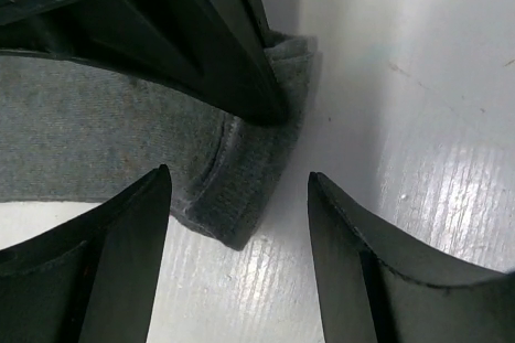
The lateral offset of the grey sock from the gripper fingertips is 11.8 centimeters to the left.
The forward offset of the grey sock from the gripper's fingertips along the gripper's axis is 4.9 centimeters.
